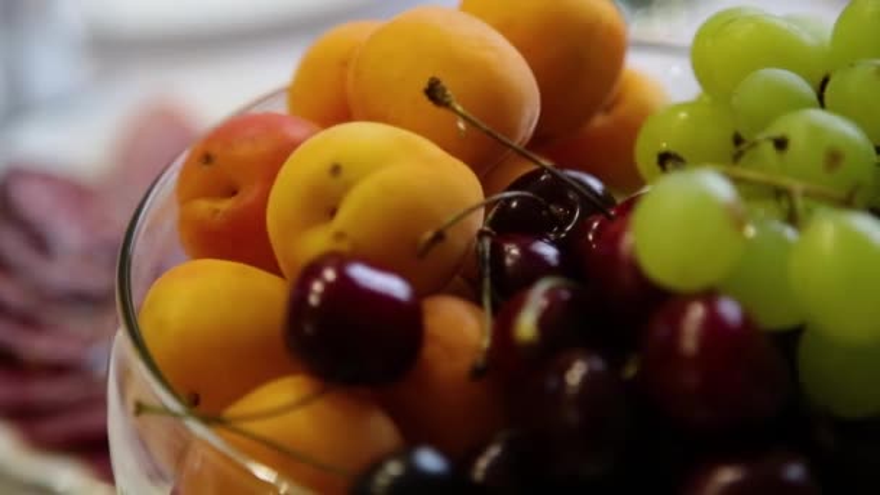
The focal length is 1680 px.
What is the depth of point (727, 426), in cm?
26.8
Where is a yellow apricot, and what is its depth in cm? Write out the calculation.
Location: (372, 203)
Edge pixels: (269, 193), (481, 214)
Size in the image = sqrt((481 - 269)^2 + (214 - 193)^2) = 213 px
Physical size: about 4.0 cm
Distance = focal length * physical size / size in the image = 1680 * 4.0 / 213 = 31.5 cm
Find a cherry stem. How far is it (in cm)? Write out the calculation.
Location: (245, 433)
Edge pixels: (135, 404), (349, 474)
Size in the image = sqrt((349 - 135)^2 + (474 - 404)^2) = 225 px
Physical size: about 3.9 cm
Distance = focal length * physical size / size in the image = 1680 * 3.9 / 225 = 29.1 cm
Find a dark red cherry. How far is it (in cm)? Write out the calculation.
Location: (711, 365)
Edge pixels: (649, 323), (779, 411)
Size in the image = sqrt((779 - 649)^2 + (411 - 323)^2) = 157 px
Physical size: about 2.5 cm
Distance = focal length * physical size / size in the image = 1680 * 2.5 / 157 = 26.8 cm
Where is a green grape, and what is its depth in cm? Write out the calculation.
Location: (754, 52)
Edge pixels: (691, 57), (827, 47)
Size in the image = sqrt((827 - 691)^2 + (57 - 47)^2) = 136 px
Physical size: about 2.9 cm
Distance = focal length * physical size / size in the image = 1680 * 2.9 / 136 = 35.8 cm
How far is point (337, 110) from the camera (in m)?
0.39
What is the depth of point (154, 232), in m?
0.38
